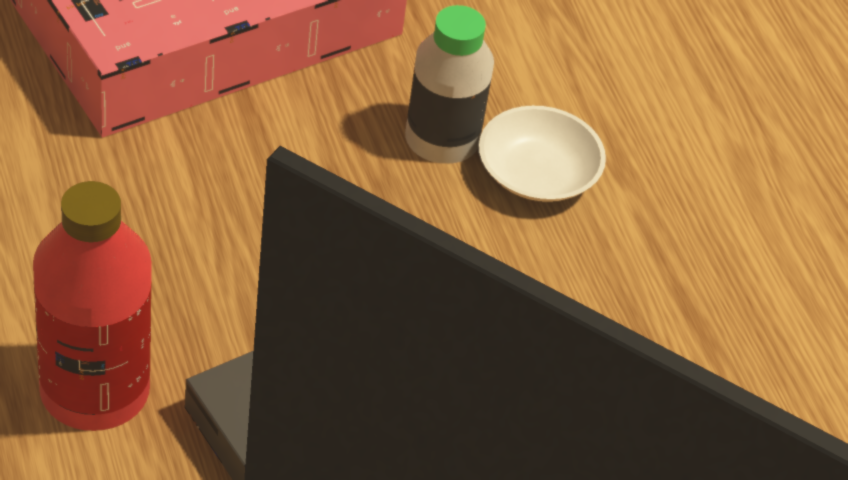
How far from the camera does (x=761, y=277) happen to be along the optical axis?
4.261 ft

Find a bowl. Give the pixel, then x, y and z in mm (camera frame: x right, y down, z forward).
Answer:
[542, 153], at (74, -54, 1343)

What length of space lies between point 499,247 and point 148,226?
21.1 cm

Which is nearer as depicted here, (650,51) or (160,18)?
(160,18)

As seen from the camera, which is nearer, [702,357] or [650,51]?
[702,357]

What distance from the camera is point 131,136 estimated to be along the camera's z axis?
1.321m

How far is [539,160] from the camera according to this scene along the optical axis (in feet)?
4.391

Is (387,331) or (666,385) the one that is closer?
(666,385)

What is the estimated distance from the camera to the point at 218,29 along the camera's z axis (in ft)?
4.303

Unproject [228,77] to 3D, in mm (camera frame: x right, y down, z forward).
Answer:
(-122, -102, 1341)

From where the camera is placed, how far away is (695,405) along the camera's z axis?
26.90 inches

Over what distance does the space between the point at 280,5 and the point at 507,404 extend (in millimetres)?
639

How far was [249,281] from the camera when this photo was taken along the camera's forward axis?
4.119ft

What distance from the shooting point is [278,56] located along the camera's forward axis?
1.353 metres

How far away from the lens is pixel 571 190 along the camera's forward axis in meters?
1.319

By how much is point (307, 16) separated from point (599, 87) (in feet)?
0.651

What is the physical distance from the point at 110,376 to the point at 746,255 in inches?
15.99

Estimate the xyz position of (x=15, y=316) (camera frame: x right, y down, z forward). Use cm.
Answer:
(-23.3, 4.4, 122.1)
